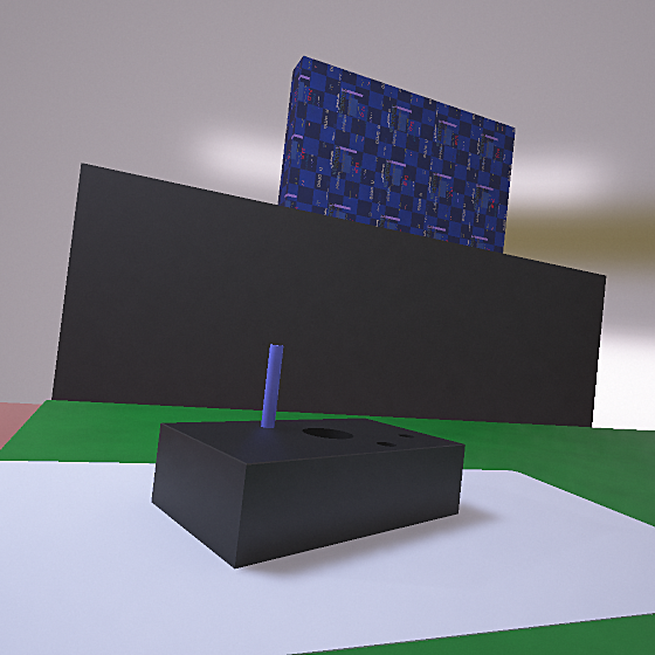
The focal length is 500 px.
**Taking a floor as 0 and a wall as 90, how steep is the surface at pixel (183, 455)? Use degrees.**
About 90 degrees

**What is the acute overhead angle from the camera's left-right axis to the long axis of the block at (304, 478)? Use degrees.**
About 41 degrees

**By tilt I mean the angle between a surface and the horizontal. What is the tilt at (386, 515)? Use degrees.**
About 90 degrees

